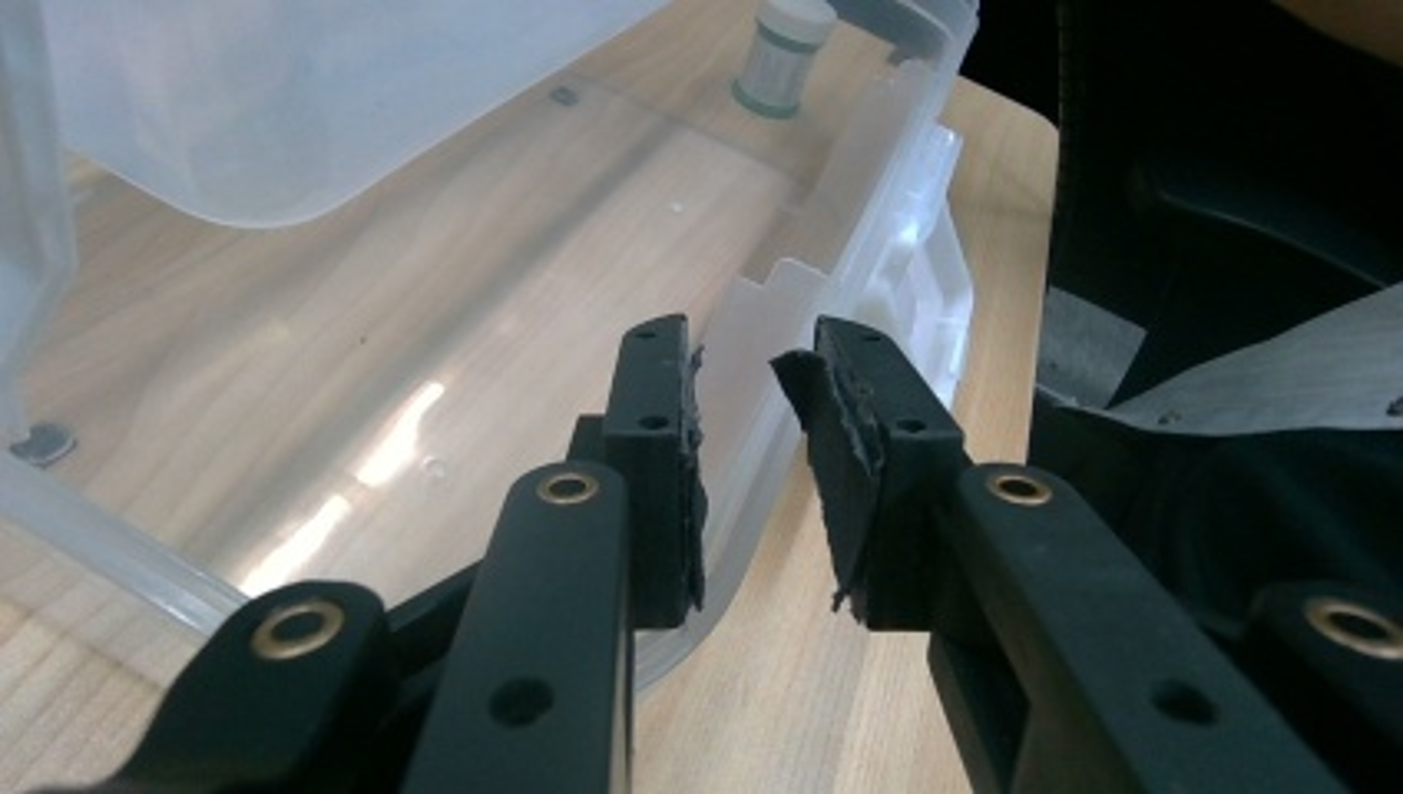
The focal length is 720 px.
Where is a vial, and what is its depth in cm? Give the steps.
Pixel: (782, 61)
Opposite edges: (754, 44), (810, 64)
Size in the image = √((810 - 754)² + (64 - 44)²) = 59 px
Physical size ≈ 3.1 cm
Depth = focal length · physical size / size in the image = 720 · 3.1 / 59 = 37.8 cm
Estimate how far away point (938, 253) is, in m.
0.212
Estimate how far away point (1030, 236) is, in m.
0.386
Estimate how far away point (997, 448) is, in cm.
27.0
